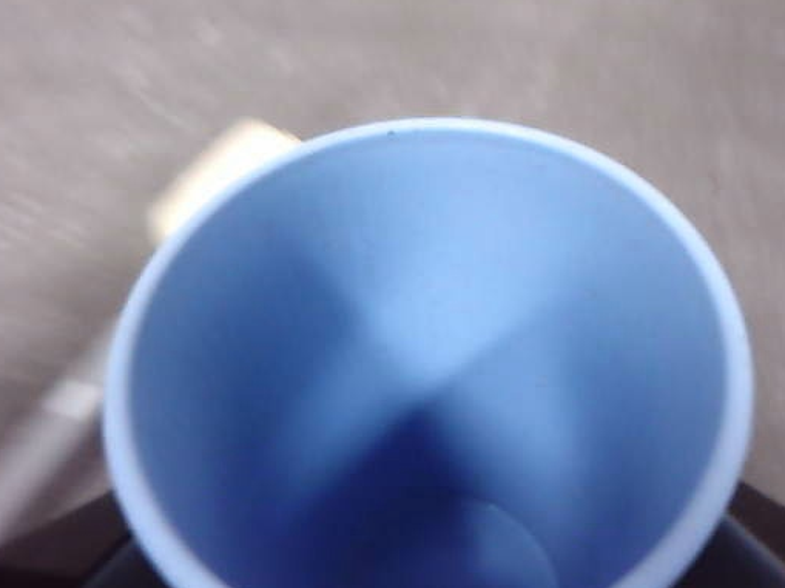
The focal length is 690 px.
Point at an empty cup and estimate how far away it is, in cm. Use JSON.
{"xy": [424, 378], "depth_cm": 13.8}
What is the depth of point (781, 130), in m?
0.386
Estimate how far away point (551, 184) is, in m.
0.103
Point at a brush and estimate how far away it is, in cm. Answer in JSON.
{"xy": [202, 176], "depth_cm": 32.8}
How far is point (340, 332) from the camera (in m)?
0.124
